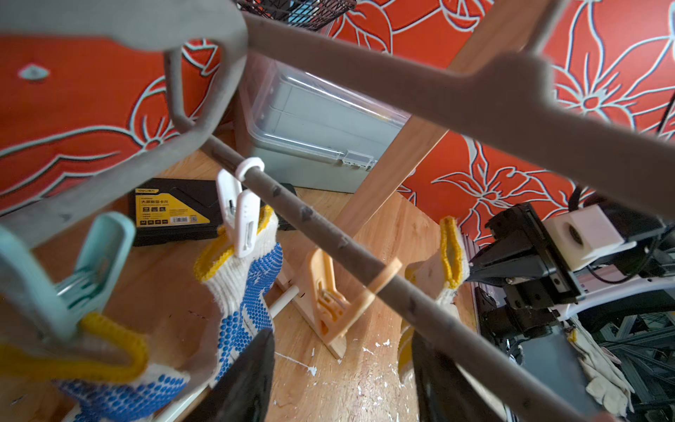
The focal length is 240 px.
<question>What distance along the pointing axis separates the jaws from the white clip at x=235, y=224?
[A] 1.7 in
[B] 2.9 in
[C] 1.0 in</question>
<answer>[B]</answer>
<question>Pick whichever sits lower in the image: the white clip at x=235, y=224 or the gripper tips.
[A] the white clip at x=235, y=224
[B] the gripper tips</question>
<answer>[B]</answer>
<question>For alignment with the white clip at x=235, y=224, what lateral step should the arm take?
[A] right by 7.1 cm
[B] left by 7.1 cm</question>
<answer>[B]</answer>
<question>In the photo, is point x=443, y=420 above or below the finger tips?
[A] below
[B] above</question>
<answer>[A]</answer>
